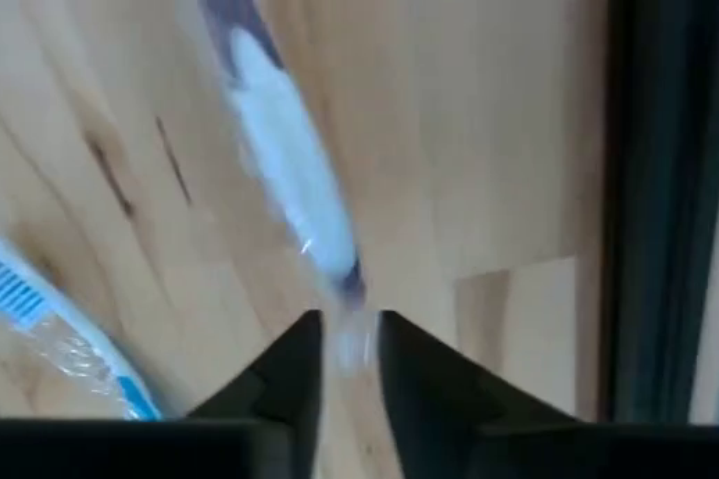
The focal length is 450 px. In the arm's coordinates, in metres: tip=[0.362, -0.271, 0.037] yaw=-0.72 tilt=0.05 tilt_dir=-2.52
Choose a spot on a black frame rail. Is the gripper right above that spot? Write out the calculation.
Black frame rail: at (648, 208)
Spot straight below the gripper: (341, 258)
Offset right in the image ≈ 0.085 m
Offset up in the image ≈ 0.021 m
Image right, in the arm's axes = (cos(yaw), sin(yaw)) = (cos(-0.72), sin(-0.72)) = (0.752, -0.659)
Image up, in the arm's axes = (-sin(yaw), cos(yaw)) = (0.659, 0.752)
Move = offset right * image right + offset up * image up = 0.085 * (0.752, -0.659) + 0.021 * (0.659, 0.752) = (0.078, -0.040) m
Target = tip + move = (0.362, -0.271) + (0.078, -0.040) = (0.440, -0.311) m
Length of the move = sqrt(0.078^2 + (-0.040)^2) = 0.088 m
Lined up (within 0.02 m)? 0.088 >= 0.02, so no
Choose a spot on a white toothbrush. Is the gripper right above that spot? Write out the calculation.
White toothbrush: at (279, 153)
Spot straight below the gripper: (341, 258)
Offset right in the image ≈ -0.020 m
Offset up in the image ≈ 0.035 m
Image right, in the arm's axes = (cos(yaw), sin(yaw)) = (cos(-0.72), sin(-0.72)) = (0.752, -0.659)
Image up, in the arm's axes = (-sin(yaw), cos(yaw)) = (0.659, 0.752)
Move = offset right * image right + offset up * image up = -0.020 * (0.752, -0.659) + 0.035 * (0.659, 0.752) = (0.008, 0.040) m
Target = tip + move = (0.362, -0.271) + (0.008, 0.040) = (0.370, -0.231) m
Length of the move = sqrt(0.008^2 + 0.040^2) = 0.041 m
Lined up (within 0.02 m)? 0.041 >= 0.02, so no
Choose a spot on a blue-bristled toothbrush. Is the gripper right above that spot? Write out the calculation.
Blue-bristled toothbrush: at (58, 333)
Spot straight below the gripper: (341, 258)
Offset right in the image ≈ -0.103 m
Offset up in the image ≈ -0.032 m
Image right, in the arm's axes = (cos(yaw), sin(yaw)) = (cos(-0.72), sin(-0.72)) = (0.752, -0.659)
Image up, in the arm's axes = (-sin(yaw), cos(yaw)) = (0.659, 0.752)
Move = offset right * image right + offset up * image up = -0.103 * (0.752, -0.659) + (-0.032) * (0.659, 0.752) = (-0.099, 0.044) m
Target = tip + move = (0.362, -0.271) + (-0.099, 0.044) = (0.263, -0.227) m
Length of the move = sqrt((-0.099)^2 + 0.044^2) = 0.108 m
Lined up (within 0.02 m)? 0.108 >= 0.02, so no
